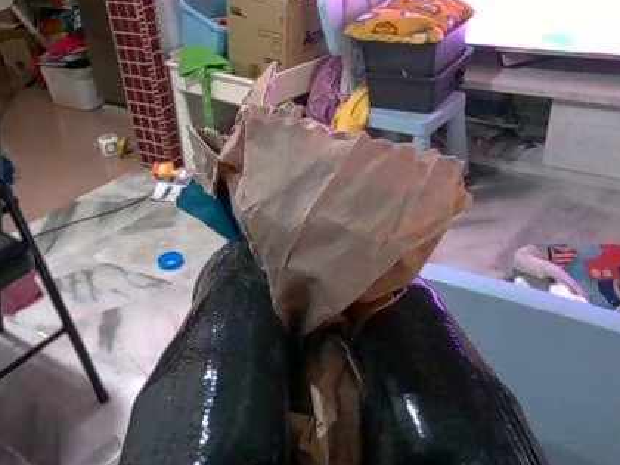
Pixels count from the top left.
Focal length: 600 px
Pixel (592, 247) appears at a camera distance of 49.6 inches.
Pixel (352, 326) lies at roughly 2.6 inches from the camera.
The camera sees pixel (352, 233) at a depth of 2.6 inches.
